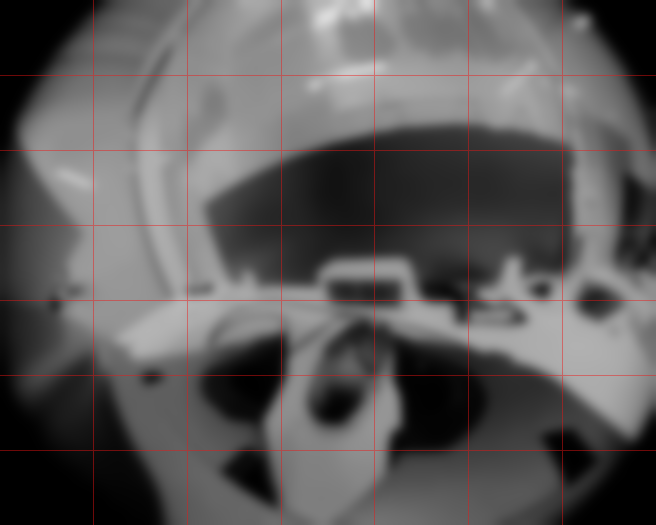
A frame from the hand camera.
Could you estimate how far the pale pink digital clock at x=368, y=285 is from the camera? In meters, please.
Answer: I'd say 0.204 m.
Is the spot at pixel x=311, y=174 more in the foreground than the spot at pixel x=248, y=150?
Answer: yes
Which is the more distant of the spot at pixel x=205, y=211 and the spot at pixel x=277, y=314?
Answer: The more distant is the spot at pixel x=205, y=211.
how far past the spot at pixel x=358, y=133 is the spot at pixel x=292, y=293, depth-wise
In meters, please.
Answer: 0.092 m.
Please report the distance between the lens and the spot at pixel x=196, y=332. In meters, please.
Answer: Roughly 0.238 m from the viewpoint.
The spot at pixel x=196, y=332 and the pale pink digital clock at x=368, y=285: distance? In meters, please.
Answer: approx 0.349 m
